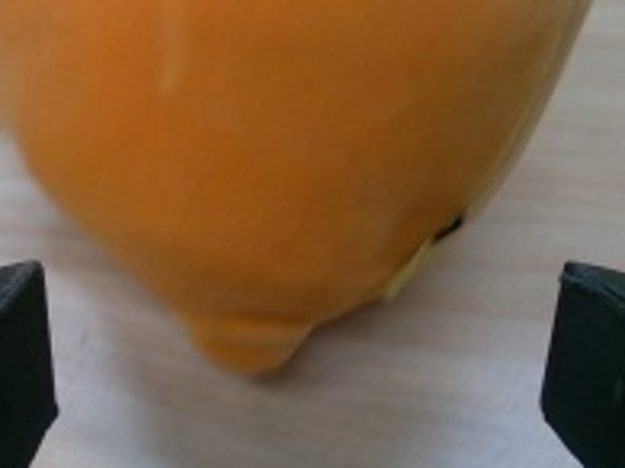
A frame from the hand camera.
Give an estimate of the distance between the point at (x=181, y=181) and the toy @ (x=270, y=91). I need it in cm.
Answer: 2.2 centimeters
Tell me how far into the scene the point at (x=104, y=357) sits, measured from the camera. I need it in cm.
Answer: 16.3 centimeters
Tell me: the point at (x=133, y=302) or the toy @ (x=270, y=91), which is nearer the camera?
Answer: the toy @ (x=270, y=91)
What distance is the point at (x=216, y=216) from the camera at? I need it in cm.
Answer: 11.3 centimeters
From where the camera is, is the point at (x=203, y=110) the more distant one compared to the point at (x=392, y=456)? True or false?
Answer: false
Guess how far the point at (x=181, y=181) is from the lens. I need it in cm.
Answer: 11.2 centimeters
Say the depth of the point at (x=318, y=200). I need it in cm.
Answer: 10.9 centimeters
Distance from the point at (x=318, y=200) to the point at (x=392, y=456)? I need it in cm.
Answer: 6.6 centimeters
